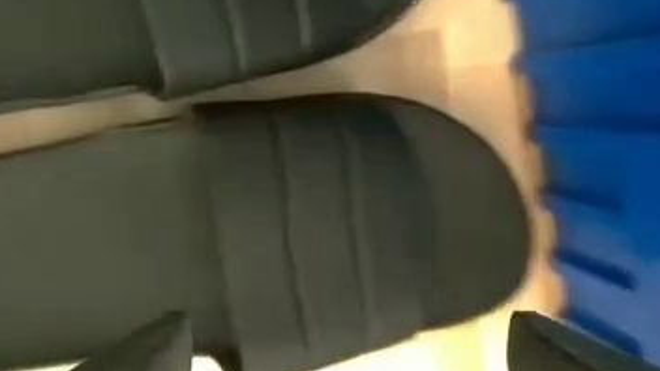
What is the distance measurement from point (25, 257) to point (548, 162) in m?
0.221

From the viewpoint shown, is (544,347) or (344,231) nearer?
(544,347)

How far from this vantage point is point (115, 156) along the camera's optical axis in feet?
0.750

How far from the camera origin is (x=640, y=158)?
0.202 metres

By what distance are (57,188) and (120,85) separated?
0.046 meters

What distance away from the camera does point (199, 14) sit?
0.667ft

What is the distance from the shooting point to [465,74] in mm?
278

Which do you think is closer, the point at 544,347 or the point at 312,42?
the point at 544,347

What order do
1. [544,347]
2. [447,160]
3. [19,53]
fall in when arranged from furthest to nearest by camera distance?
[447,160]
[19,53]
[544,347]

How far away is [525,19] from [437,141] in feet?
0.204

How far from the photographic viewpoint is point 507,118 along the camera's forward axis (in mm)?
285

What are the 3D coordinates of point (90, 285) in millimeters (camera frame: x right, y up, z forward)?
(-93, -39, 233)

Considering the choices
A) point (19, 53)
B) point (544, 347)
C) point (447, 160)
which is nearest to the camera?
point (544, 347)

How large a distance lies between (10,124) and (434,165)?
0.172 metres

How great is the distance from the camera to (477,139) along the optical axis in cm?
26.8

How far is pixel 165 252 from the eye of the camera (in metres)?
0.236

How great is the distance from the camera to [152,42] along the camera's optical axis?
0.661 feet

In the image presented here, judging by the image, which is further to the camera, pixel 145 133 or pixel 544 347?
pixel 145 133

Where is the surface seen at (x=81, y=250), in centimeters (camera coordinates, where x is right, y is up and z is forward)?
(-9.6, -2.5, 23.0)

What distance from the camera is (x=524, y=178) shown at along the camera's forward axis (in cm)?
28.8

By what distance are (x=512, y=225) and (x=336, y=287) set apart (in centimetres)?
9.2

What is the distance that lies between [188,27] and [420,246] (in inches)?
4.91

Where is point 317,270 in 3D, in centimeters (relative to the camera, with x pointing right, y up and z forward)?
(-0.5, -3.2, 22.8)
